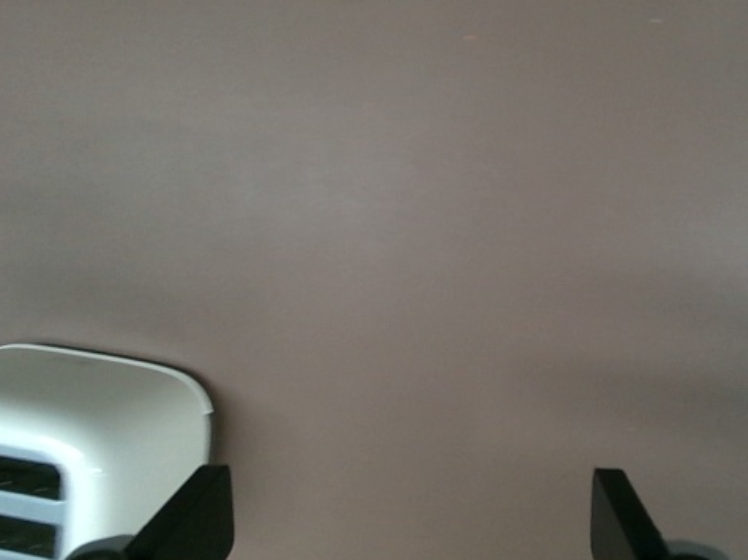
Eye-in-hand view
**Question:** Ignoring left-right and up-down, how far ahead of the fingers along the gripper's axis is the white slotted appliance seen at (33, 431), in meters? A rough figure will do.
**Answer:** 0.24

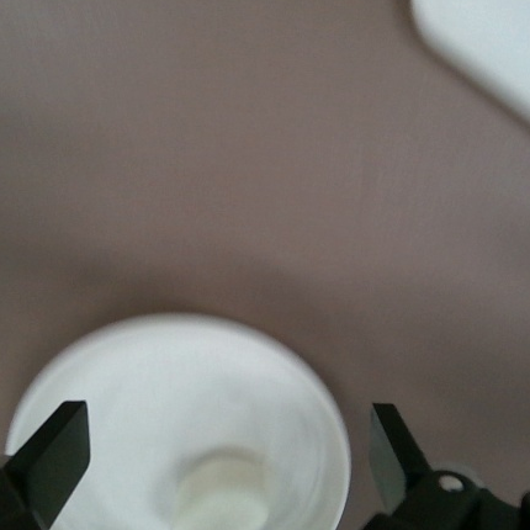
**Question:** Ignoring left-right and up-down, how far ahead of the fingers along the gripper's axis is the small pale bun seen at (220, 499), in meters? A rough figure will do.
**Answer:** 0.11

